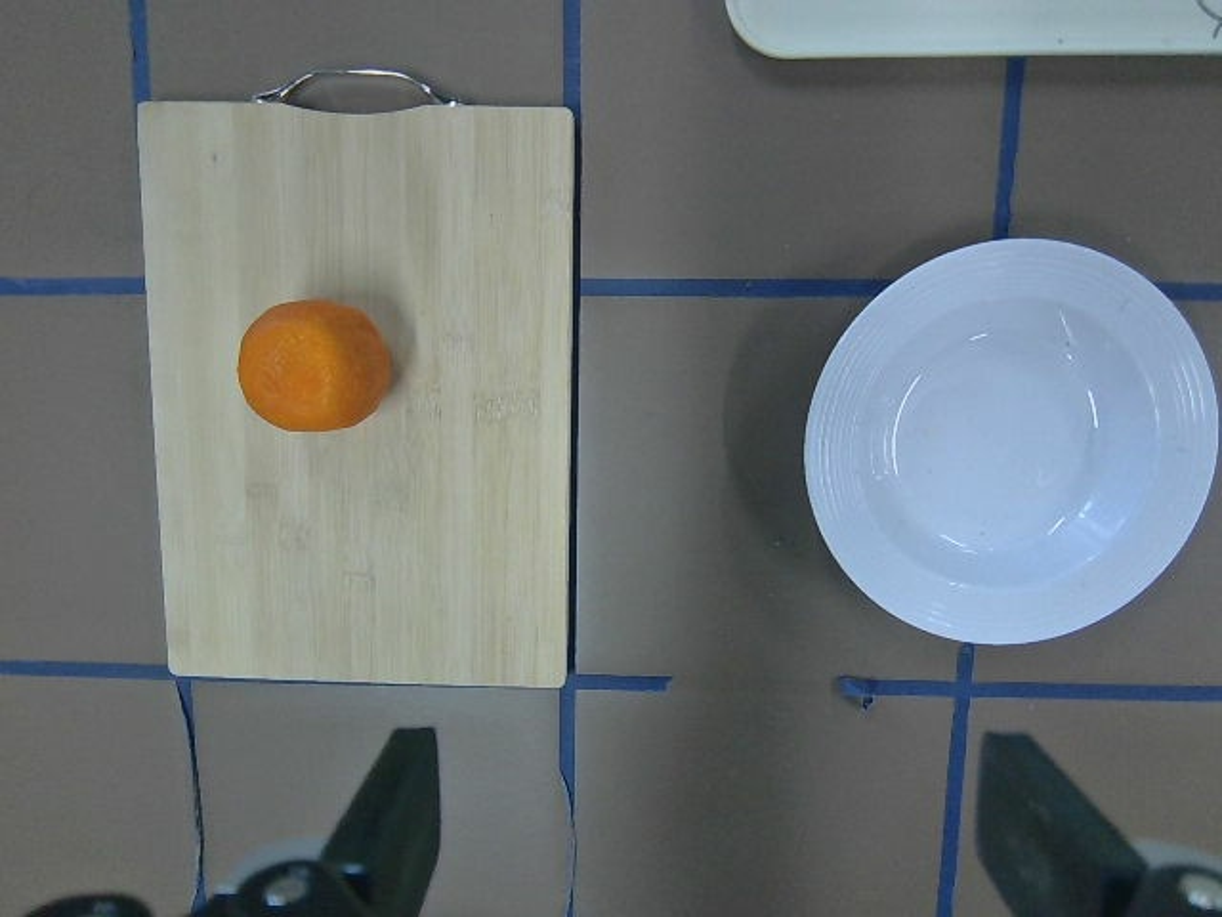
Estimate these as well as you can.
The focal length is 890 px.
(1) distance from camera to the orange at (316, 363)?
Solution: 44.1 centimeters
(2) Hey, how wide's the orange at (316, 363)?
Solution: 8.0 centimeters
